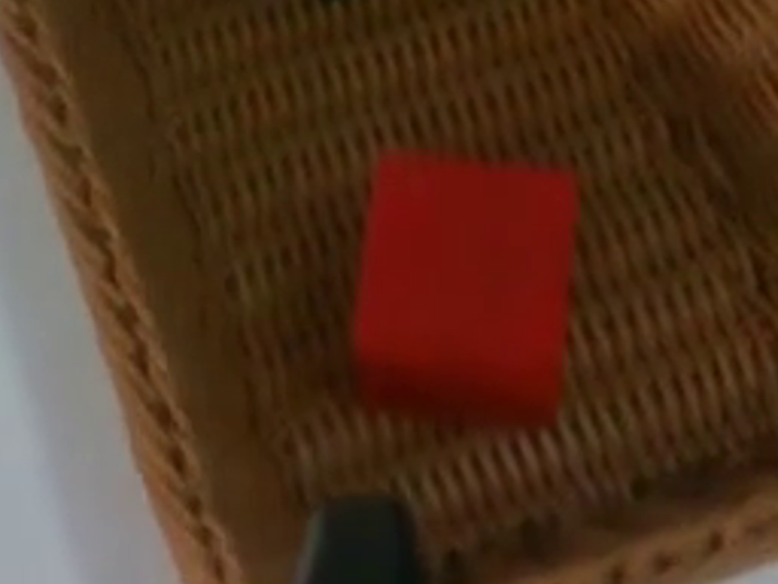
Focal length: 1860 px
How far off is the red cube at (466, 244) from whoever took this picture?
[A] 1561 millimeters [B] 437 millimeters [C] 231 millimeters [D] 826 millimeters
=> B
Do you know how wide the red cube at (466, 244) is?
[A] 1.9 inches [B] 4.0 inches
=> A
